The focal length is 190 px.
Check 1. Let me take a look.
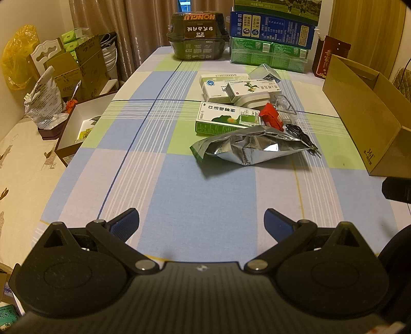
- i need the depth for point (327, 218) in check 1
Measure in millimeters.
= 234
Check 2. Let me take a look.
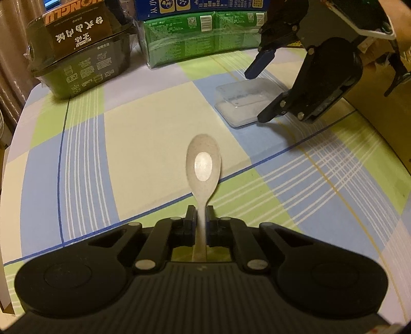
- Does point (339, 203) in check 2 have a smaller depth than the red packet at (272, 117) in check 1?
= yes
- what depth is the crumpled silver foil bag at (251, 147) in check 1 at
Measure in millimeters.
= 276
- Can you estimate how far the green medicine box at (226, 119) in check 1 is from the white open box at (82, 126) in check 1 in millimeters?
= 803
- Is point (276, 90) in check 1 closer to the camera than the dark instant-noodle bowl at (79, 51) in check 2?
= no
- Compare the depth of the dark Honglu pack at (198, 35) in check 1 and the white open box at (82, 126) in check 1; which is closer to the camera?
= dark Honglu pack
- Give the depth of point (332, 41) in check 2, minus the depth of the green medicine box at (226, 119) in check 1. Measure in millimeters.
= -216
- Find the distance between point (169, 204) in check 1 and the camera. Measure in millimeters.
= 262
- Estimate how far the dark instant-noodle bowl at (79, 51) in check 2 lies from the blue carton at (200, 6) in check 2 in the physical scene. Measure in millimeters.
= 218
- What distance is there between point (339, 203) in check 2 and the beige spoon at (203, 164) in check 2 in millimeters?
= 157
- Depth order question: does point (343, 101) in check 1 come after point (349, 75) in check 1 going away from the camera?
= yes
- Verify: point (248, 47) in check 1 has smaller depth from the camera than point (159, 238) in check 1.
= no
